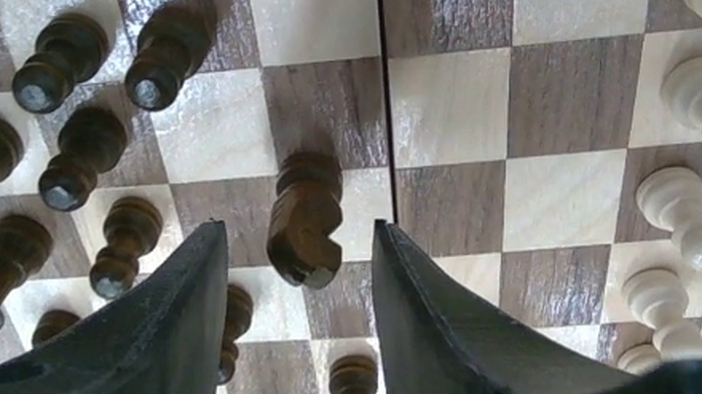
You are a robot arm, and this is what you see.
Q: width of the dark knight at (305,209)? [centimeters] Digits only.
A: 1.7
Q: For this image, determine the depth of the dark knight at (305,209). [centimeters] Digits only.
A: 15.5
